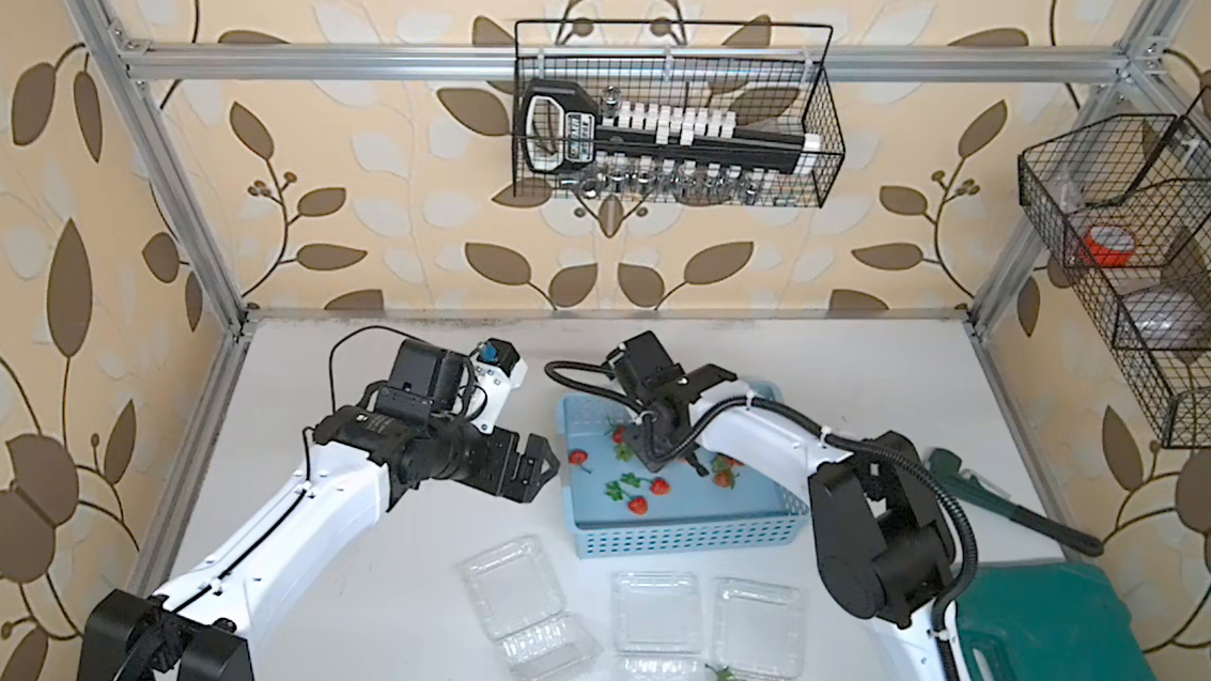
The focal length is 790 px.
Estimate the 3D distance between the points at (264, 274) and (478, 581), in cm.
61.7
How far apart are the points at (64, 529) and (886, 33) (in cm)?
109.7
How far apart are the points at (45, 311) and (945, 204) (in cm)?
114.6
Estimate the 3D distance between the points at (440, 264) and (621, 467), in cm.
42.6
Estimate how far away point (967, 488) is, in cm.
102.0
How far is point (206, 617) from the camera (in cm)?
45.5
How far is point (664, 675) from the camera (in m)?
0.88
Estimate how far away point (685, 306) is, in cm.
126.5
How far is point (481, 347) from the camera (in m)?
0.76
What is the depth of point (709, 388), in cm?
78.5
